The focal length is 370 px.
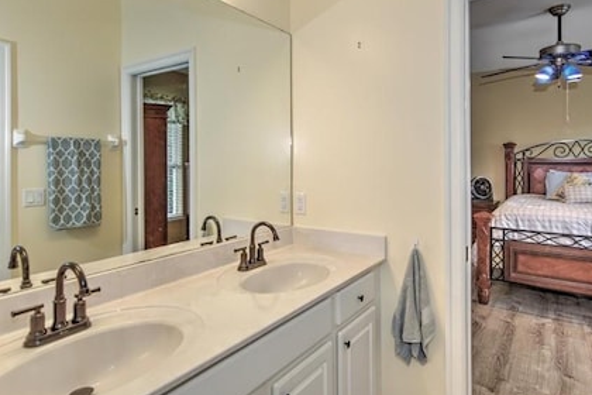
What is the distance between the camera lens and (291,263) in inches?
72.5

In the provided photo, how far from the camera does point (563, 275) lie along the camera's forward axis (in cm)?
339

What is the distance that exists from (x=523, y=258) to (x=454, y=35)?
2.90 meters

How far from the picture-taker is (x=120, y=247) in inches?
57.2

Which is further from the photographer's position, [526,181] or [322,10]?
[526,181]

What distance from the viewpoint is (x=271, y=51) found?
79.5 inches

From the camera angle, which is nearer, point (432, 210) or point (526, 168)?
point (432, 210)

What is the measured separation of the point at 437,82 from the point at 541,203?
3.36 meters

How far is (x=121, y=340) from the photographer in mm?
1166

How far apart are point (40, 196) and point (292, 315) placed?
0.93 meters

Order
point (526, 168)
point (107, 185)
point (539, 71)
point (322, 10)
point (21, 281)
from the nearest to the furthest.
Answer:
point (21, 281)
point (107, 185)
point (322, 10)
point (539, 71)
point (526, 168)

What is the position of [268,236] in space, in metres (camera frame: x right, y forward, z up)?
(-0.14, 2.04, -0.20)

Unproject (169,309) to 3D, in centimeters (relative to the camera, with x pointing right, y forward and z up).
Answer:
(-41, 126, -36)

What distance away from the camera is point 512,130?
5.37 meters

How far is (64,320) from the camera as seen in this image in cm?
111

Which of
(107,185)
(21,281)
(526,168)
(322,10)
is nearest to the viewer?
(21,281)

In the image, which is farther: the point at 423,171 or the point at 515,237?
the point at 515,237

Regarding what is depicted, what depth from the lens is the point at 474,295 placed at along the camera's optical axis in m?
3.71

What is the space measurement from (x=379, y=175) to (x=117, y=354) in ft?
4.18

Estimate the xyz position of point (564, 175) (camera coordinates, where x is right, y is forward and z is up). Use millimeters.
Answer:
(3735, 4884, 314)

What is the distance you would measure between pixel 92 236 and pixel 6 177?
0.33 m

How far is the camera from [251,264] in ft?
5.70

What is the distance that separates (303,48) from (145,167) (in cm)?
106
